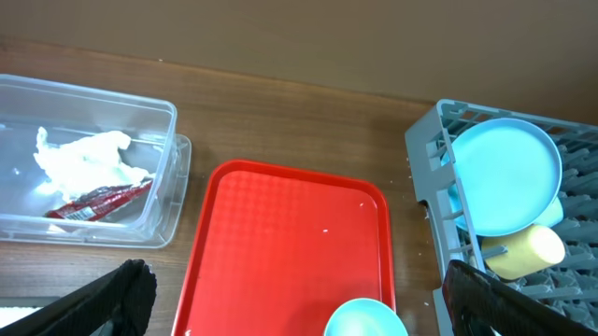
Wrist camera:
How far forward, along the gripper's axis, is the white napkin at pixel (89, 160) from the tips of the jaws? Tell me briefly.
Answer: Around 298 millimetres to go.
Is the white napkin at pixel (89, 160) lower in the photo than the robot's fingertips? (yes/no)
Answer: No.
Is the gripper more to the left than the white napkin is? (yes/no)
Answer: No.
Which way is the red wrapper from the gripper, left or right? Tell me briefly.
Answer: The answer is left.
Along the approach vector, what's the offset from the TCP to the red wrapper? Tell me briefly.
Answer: 255 millimetres more.
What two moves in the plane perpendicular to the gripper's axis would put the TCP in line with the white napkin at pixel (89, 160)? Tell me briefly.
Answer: The gripper should go 285 millimetres left and 96 millimetres down.
